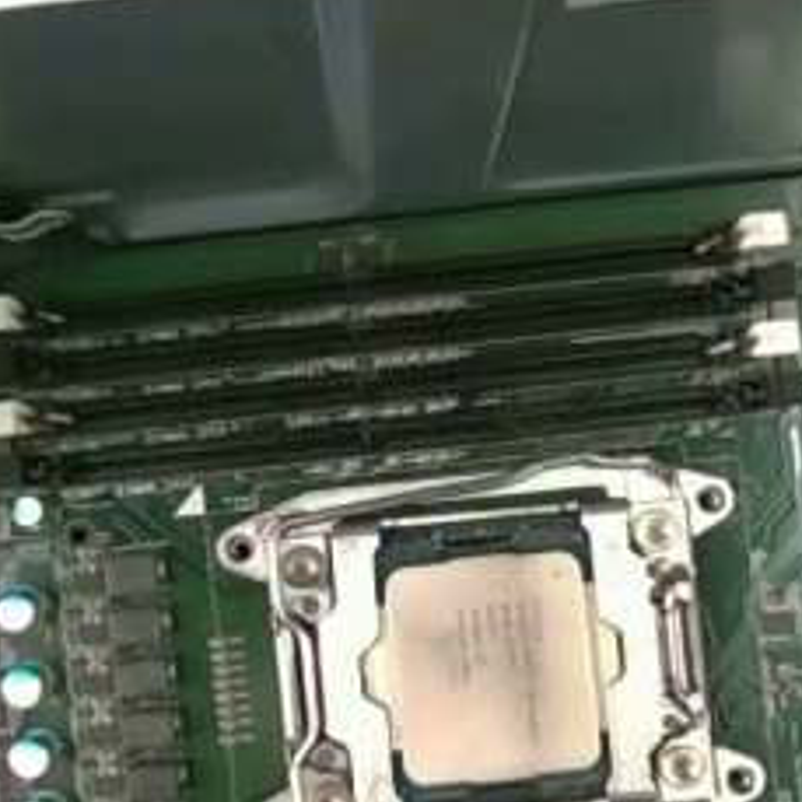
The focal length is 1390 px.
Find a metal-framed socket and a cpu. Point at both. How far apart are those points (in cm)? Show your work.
Metal-framed socket: pixel (271, 569), depth ≈ 27.6 cm
Cpu: pixel (488, 656), depth ≈ 27.1 cm
Difference in the image plane ≈ 4.6 cm
Depth difference = 27.6 − 27.1 = 0.5 cm
Total distance = √(difference in the image plane² + depth difference²) = √(4.6² + 0.5²) = 4.6 cm
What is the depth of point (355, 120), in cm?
21.5
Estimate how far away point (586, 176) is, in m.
0.271
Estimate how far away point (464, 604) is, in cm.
27.1
